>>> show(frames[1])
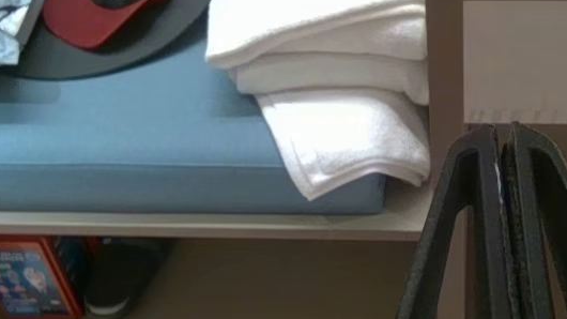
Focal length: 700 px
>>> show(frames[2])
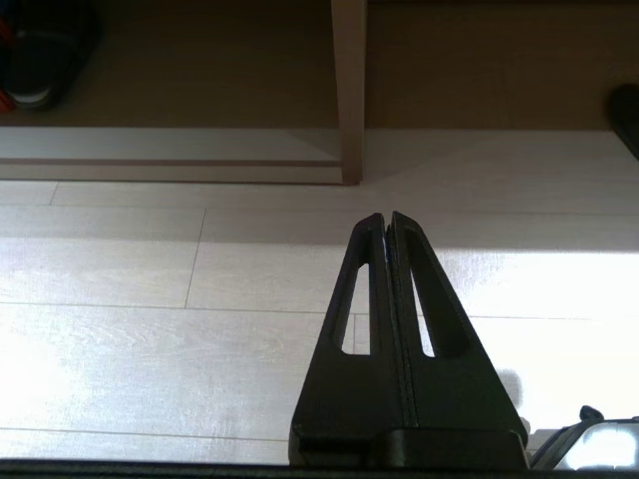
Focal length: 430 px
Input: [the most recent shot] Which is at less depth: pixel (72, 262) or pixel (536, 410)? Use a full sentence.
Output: Checking pixel (72, 262) against pixel (536, 410), the one with less depth is pixel (536, 410).
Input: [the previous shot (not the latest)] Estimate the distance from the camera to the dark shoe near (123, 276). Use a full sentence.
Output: The estimated depth of the dark shoe near (123, 276) from the camera is 131.8 cm.
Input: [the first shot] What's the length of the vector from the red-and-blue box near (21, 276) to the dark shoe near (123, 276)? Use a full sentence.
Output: distance from the red-and-blue box near (21, 276) to the dark shoe near (123, 276) is roughly 15.7 cm
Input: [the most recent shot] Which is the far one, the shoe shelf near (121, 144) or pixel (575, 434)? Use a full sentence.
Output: Between the shoe shelf near (121, 144) and pixel (575, 434), the object deeper in the scene is the shoe shelf near (121, 144).
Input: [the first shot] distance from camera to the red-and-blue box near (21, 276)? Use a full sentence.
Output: Measured from the camera, the red-and-blue box near (21, 276) is 128.5 cm away.
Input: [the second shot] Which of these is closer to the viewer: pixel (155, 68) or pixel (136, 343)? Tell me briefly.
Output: Depth-wise, of pixel (155, 68) and pixel (136, 343), the nearer is pixel (136, 343).
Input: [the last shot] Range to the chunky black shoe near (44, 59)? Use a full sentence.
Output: Looking through the camera, the chunky black shoe near (44, 59) is about 84.8 cm away.
